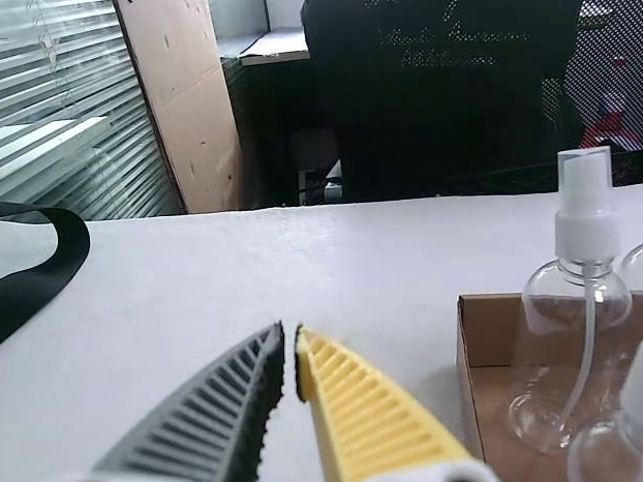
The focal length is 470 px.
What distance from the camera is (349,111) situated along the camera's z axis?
617mm

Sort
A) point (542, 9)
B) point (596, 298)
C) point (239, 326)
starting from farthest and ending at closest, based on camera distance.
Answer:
point (542, 9), point (239, 326), point (596, 298)

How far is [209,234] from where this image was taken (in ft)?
1.570

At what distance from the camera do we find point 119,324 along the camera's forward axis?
377mm

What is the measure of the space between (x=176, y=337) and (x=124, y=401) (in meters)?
0.062

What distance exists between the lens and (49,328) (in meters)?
0.379

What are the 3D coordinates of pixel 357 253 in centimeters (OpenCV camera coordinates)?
(3.3, 1.2, 43.5)

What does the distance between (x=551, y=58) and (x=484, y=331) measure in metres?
0.412

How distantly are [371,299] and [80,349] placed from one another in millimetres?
228

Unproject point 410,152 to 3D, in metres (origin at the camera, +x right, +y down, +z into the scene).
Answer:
(0.120, -0.119, 0.634)

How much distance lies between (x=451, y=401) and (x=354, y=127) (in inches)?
16.69

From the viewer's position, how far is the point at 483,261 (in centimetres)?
41.1

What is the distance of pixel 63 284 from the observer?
17.19 inches

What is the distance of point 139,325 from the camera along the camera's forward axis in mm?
374

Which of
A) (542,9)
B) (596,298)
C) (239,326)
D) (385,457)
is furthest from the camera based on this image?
(542,9)

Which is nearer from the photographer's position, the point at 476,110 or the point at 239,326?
the point at 239,326

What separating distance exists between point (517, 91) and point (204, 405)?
1.909 feet

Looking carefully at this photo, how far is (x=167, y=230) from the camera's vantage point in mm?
490

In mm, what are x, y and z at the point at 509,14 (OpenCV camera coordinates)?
(205, -247, 519)

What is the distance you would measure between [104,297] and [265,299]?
143 mm

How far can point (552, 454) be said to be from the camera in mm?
241

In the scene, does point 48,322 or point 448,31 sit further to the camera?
point 448,31

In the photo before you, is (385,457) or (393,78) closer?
(385,457)
